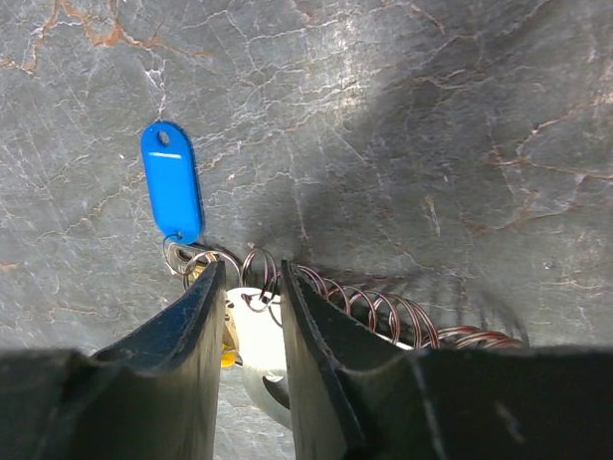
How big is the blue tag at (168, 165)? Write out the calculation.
Real size ≈ 4.9 cm
Edge pixels: (160, 122), (184, 243)
Size in the image = √((184 - 160)² + (243 - 122)²) = 123 px
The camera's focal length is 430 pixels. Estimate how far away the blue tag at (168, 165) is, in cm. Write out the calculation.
Depth = focal length × real size / size in the image = 430 × 4.9 / 123 = 17.1 cm
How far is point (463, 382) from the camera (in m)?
0.033
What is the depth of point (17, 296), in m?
0.271
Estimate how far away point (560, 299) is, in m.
0.118
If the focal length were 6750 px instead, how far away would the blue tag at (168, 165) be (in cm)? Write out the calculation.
Depth = focal length × real size / size in the image = 6750 × 4.9 / 123 = 268.9 cm
